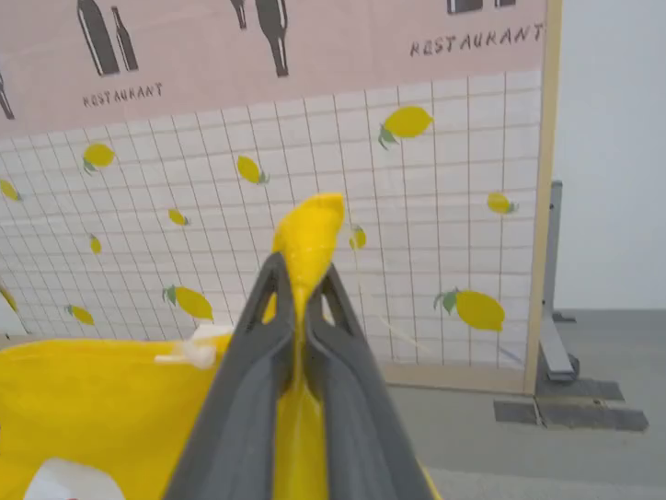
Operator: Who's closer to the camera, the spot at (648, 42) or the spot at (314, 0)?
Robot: The spot at (314, 0), by the look of it.
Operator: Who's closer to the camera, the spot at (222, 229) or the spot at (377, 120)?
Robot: The spot at (377, 120), by the look of it.
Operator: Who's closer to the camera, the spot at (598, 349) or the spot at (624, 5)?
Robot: The spot at (624, 5), by the look of it.
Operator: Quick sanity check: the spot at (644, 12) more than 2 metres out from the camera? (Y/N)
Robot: N.
